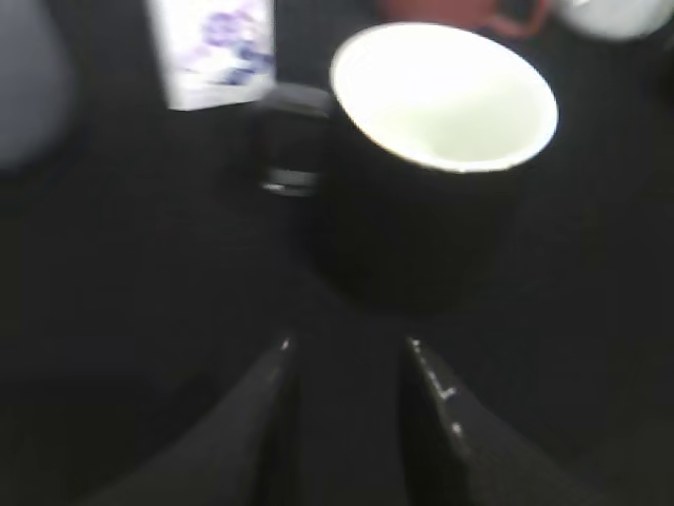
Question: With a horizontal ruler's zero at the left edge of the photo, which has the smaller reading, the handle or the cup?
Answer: the cup

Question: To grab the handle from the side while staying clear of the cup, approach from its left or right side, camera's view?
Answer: right

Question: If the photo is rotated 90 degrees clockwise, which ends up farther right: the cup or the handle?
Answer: the handle

